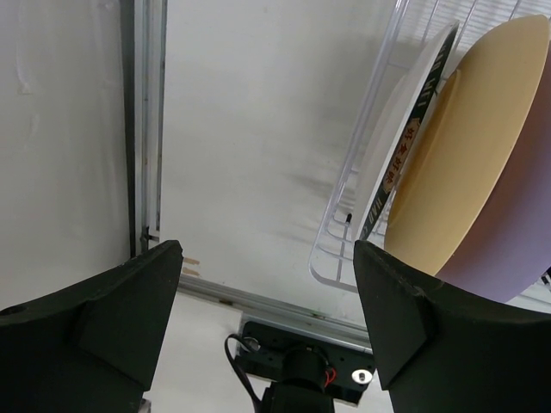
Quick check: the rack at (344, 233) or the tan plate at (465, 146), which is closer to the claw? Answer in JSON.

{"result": "tan plate"}

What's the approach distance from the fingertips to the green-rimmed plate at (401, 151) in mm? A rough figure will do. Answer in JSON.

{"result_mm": 69}

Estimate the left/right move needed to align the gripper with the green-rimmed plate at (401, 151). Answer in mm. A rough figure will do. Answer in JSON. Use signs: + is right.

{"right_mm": 79}

